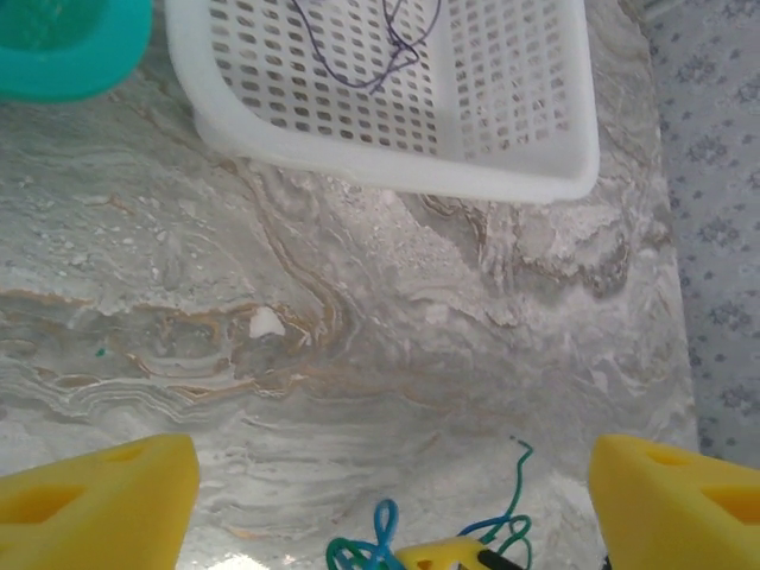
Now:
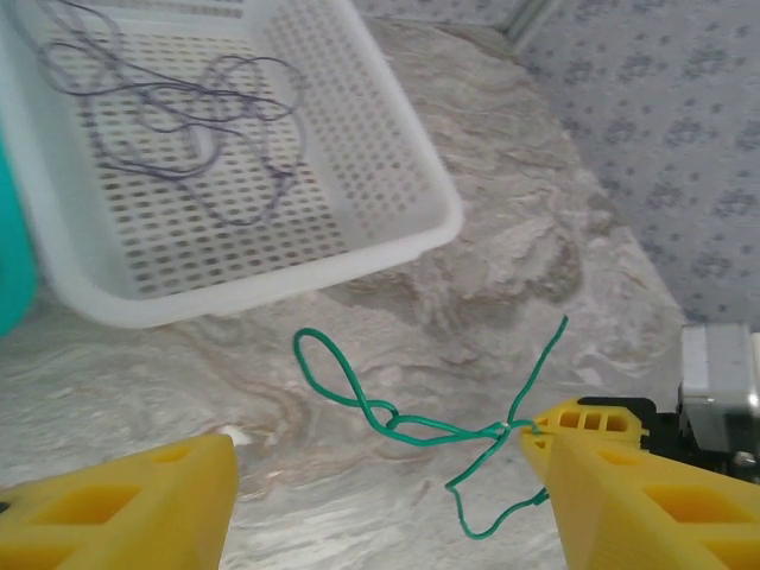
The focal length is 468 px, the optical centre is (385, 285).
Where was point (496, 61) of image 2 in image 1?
[627, 21]
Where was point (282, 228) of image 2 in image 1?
[383, 107]
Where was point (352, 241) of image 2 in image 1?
[446, 154]
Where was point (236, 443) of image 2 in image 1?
[268, 330]
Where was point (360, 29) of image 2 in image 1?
out of view
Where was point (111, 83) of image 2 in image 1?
out of view
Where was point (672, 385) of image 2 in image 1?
[657, 413]
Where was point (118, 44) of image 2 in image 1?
out of view
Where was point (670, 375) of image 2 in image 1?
[659, 404]
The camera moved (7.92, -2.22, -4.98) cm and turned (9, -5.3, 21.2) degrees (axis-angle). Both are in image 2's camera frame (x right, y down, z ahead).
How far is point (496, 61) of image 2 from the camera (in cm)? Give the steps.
Match in image 1: (627, 21)
Lens distortion: small
With the camera's turn undone = (627, 21) rotated by (-9, 5.3, -21.2) degrees = (564, 29)
Disparity in x = 564 − 496 = 68 px
Pixels from centre = 564 − 385 = 179 px
Depth = (focal length × move right − pixels from centre × move ahead) / disparity = (468 × 7.92 − 179 × (-4.98)) / 68 = (3706.56 − (-891.42)) / 68 = 4597.98 / 68 = 67.6 cm
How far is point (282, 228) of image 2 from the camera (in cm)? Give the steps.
Match in image 1: (383, 107)
Lens distortion: small
With the camera's turn undone = (383, 107) rotated by (-9, 5.3, -21.2) degrees = (376, 190)
Disparity in x = 376 − 282 = 94 px
Pixels from centre = 376 − 385 = -9 px
Depth = (focal length × move right − pixels from centre × move ahead) / disparity = (468 × 7.92 − (-9) × (-4.98)) / 94 = (3706.56 − 44.82) / 94 = 3661.74 / 94 = 39.0 cm
